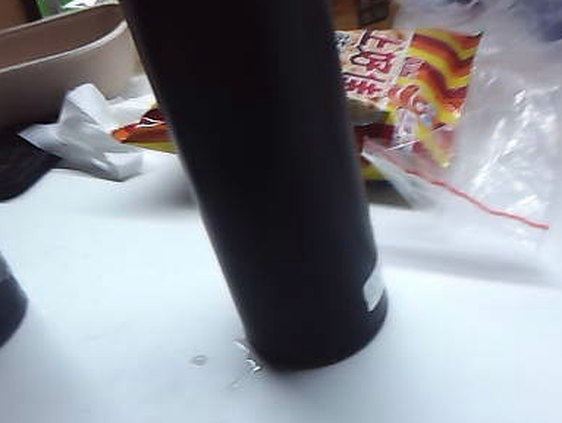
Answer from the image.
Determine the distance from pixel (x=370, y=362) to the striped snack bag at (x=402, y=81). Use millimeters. 169
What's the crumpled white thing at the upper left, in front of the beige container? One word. tissue
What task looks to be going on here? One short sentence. Probably handling the dark cylinder standing on the white table, though no gripper contact is visible.
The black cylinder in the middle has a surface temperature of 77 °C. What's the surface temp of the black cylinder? 77 °C
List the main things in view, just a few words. black cylinder, snack packet, clear plastic bag, crumpled tissue, beige container, white table
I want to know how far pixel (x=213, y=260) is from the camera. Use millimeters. 345
